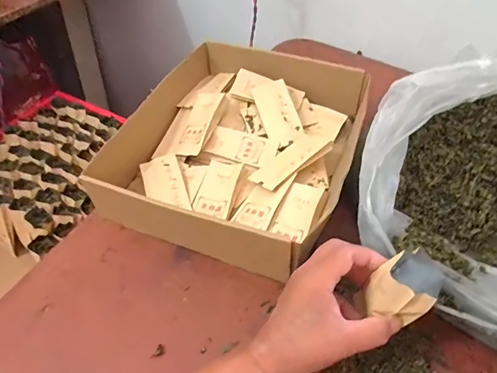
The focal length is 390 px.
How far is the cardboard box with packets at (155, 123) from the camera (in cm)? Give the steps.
Edge pixels: (119, 128), (335, 207)
Real span ≈ 32.4 cm
Apparent span = √((335 - 119)² + (207 - 128)²) = 230 px
Distance from the camera = focal length · real span / apparent span = 390 · 32.4 / 230 = 54.9 cm
